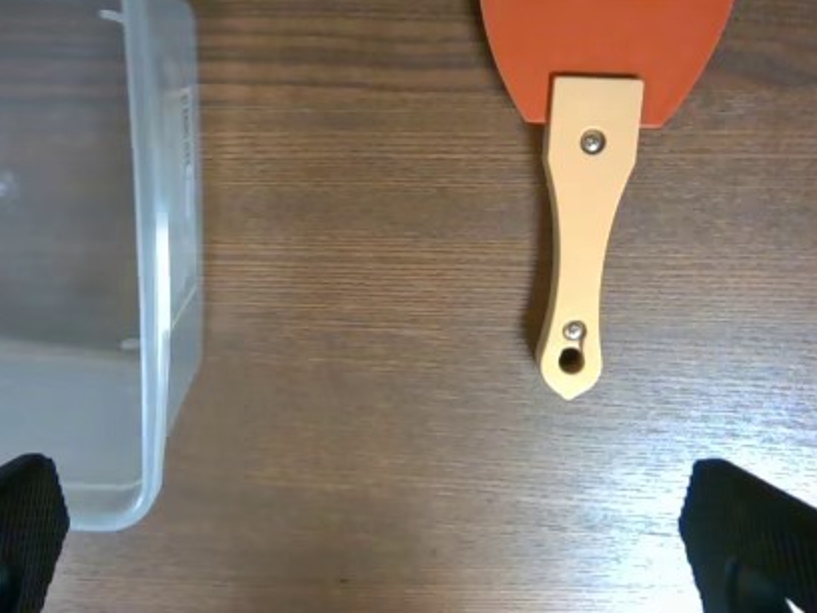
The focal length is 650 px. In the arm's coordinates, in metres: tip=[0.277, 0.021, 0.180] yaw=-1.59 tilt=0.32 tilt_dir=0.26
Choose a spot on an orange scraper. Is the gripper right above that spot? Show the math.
Orange scraper: pixel (605, 5)
Where the gripper would land: (408, 276)
Gap right in the image ≈ 0.075 m
Gap up in the image ≈ 0.109 m
Image right, in the arm's axes = (cos(yaw), sin(yaw)) = (cos(-1.59), sin(-1.59)) = (-0.019, -1.000)
Image up, in the arm's axes = (-sin(yaw), cos(yaw)) = (1.000, -0.019)
Move = gap right × image right + gap up × image up = 0.075 × (-0.019, -1.000) + 0.109 × (1.000, -0.019) = (0.108, -0.077) m
New position = tip + move = (0.277, 0.021) + (0.108, -0.077) = (0.385, -0.056) m
Length of the move = √(0.108² + (-0.077)²) = 0.133 m
Lined up (within 0.02 m)? 0.133 ≥ 0.02, so no
